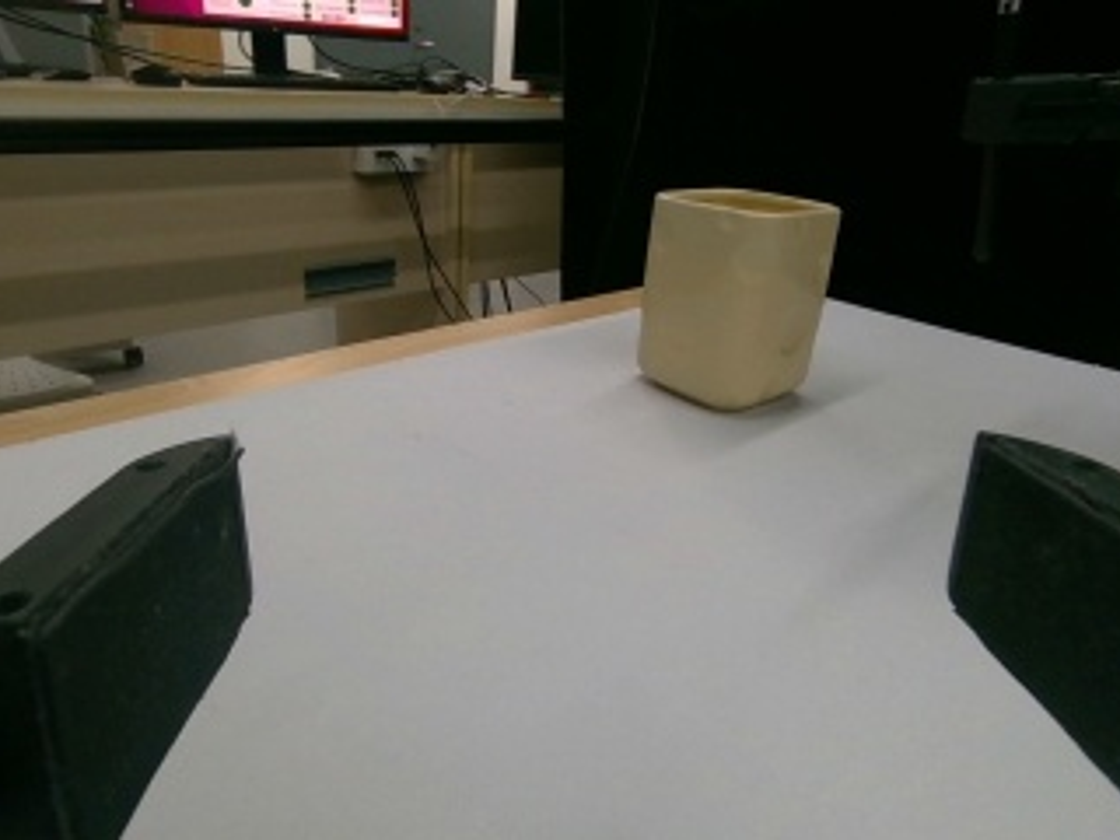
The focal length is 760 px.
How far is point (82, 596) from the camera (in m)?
0.06
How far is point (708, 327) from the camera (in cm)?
40.7
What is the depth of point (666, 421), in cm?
41.0
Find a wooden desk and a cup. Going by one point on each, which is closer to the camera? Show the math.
Wooden desk: at (120, 211), depth ≈ 127.0 cm
Cup: at (733, 295), depth ≈ 39.2 cm
Compare the depths: 39.2 < 127.0
Closer to the camera: cup
